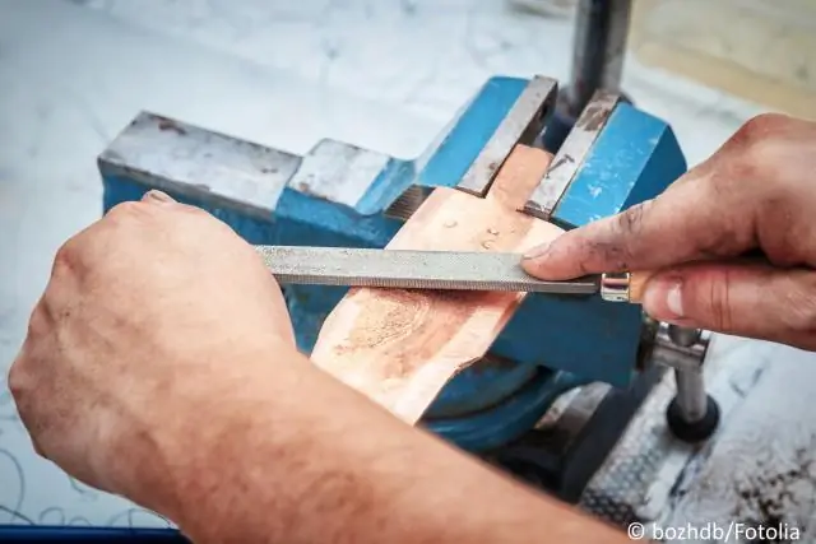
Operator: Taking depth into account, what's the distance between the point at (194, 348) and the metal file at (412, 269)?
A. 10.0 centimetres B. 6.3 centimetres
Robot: A
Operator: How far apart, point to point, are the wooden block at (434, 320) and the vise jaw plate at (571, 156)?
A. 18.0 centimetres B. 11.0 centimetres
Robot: B
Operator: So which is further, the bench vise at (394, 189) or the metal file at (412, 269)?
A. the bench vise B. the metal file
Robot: A
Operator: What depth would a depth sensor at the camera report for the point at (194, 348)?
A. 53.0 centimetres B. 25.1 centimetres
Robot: A
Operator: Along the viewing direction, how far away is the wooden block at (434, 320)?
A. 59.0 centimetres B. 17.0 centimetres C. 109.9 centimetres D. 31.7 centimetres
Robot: A
